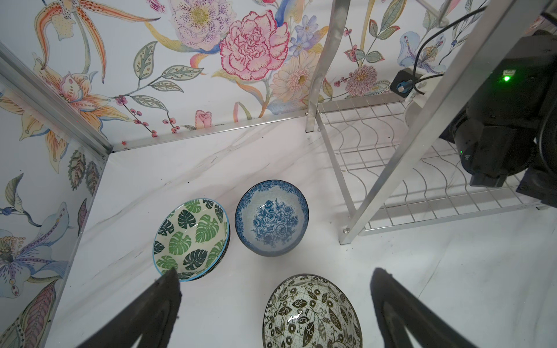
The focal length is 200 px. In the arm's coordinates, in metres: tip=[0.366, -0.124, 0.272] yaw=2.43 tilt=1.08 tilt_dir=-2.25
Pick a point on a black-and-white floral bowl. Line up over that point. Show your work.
Black-and-white floral bowl: pixel (312, 313)
Spot straight below the gripper: (283, 303)
Gap right in the image ~ 0.040 m
Gap up in the image ~ -0.011 m
Image right, in the arm's axes = (cos(yaw), sin(yaw)) = (cos(2.43), sin(2.43)) = (-0.757, 0.653)
Image up, in the arm's axes = (-sin(yaw), cos(yaw)) = (-0.653, -0.757)
Move = gap right * image right + gap up * image up = 0.040 * (-0.757, 0.653) + (-0.011) * (-0.653, -0.757) = (-0.023, 0.034) m
New position = tip + move = (0.366, -0.124) + (-0.023, 0.034) = (0.343, -0.090) m
Length of the move = sqrt((-0.023)**2 + 0.034**2) = 0.041 m
Lined up to begin with (within 0.02 m)? 0.041 >= 0.02, so no
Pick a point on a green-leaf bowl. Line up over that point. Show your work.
Green-leaf bowl: pixel (192, 238)
Spot straight below the gripper: (283, 303)
Gap right in the image ~ -0.160 m
Gap up in the image ~ 0.091 m
Image right, in the arm's axes = (cos(yaw), sin(yaw)) = (cos(2.43), sin(2.43)) = (-0.757, 0.653)
Image up, in the arm's axes = (-sin(yaw), cos(yaw)) = (-0.653, -0.757)
Move = gap right * image right + gap up * image up = -0.160 * (-0.757, 0.653) + 0.091 * (-0.653, -0.757) = (0.062, -0.173) m
New position = tip + move = (0.366, -0.124) + (0.062, -0.173) = (0.428, -0.297) m
Length of the move = sqrt(0.062**2 + (-0.173)**2) = 0.184 m
Lined up to begin with (within 0.02 m)? 0.184 >= 0.02, so no
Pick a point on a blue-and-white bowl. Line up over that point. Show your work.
Blue-and-white bowl: pixel (271, 216)
Spot straight below the gripper: (283, 303)
Gap right in the image ~ -0.019 m
Gap up in the image ~ 0.123 m
Image right, in the arm's axes = (cos(yaw), sin(yaw)) = (cos(2.43), sin(2.43)) = (-0.757, 0.653)
Image up, in the arm's axes = (-sin(yaw), cos(yaw)) = (-0.653, -0.757)
Move = gap right * image right + gap up * image up = -0.019 * (-0.757, 0.653) + 0.123 * (-0.653, -0.757) = (-0.066, -0.106) m
New position = tip + move = (0.366, -0.124) + (-0.066, -0.106) = (0.300, -0.230) m
Length of the move = sqrt((-0.066)**2 + (-0.106)**2) = 0.125 m
Lined up to begin with (within 0.02 m)? 0.125 >= 0.02, so no
